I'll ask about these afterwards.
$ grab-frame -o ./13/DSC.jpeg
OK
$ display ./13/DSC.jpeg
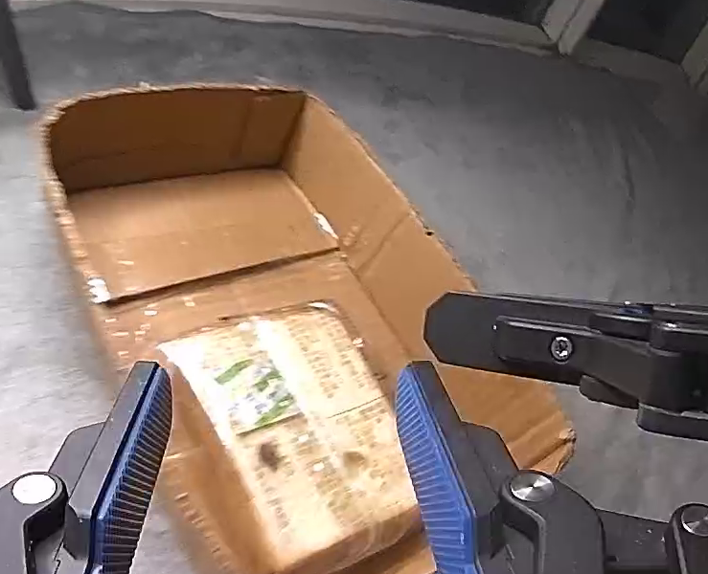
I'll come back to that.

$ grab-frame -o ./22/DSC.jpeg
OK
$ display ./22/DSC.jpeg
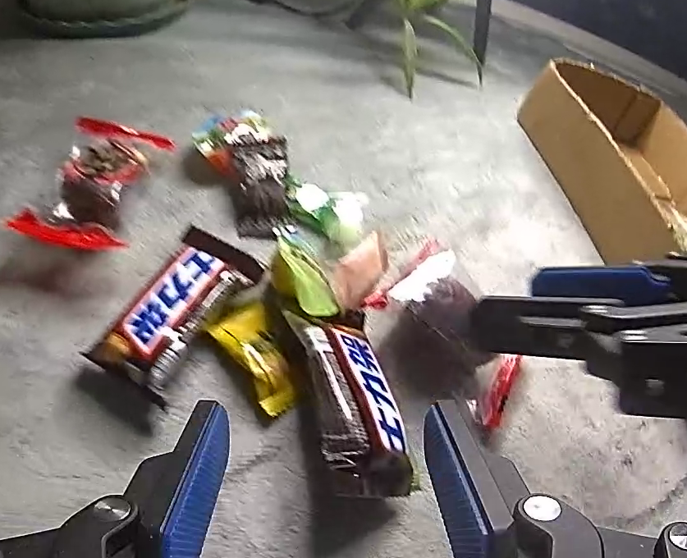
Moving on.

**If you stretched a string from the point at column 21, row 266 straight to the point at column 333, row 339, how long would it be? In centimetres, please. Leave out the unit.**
14.0

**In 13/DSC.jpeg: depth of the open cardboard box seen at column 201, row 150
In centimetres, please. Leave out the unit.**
33.6

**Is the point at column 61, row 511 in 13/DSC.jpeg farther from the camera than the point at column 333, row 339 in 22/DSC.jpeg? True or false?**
false

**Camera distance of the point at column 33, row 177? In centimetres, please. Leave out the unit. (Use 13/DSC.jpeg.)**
29.9

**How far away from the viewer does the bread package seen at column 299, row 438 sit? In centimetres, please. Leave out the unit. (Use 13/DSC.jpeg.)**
22.7

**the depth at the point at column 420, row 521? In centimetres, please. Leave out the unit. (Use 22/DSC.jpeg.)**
17.9

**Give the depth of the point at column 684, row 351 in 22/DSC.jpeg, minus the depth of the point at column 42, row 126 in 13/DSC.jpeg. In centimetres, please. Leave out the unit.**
-14.7

